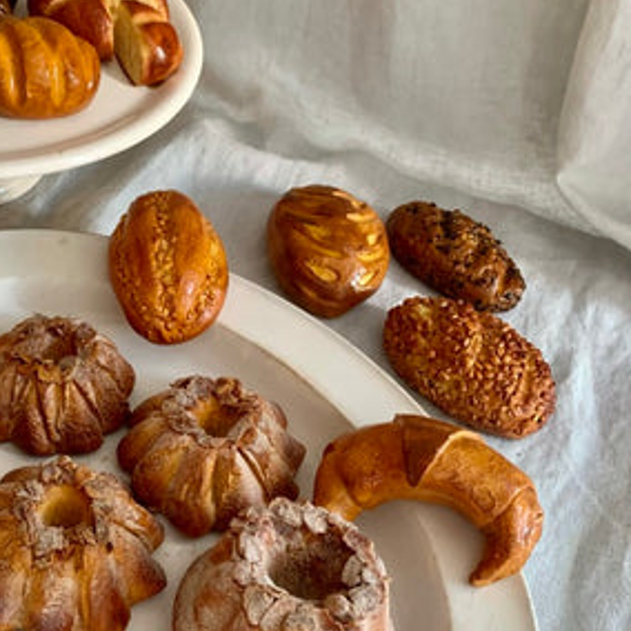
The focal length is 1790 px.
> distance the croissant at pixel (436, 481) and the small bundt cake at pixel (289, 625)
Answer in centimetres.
Around 13.2 centimeters.
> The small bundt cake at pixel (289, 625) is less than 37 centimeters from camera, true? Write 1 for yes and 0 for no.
0
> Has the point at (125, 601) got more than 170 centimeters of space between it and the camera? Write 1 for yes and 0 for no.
0
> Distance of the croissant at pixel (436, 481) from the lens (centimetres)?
Around 85.4 centimeters.
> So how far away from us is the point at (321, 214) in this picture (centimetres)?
Around 102.1 centimeters.
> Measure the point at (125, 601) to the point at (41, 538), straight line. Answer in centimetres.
Around 5.0 centimeters.
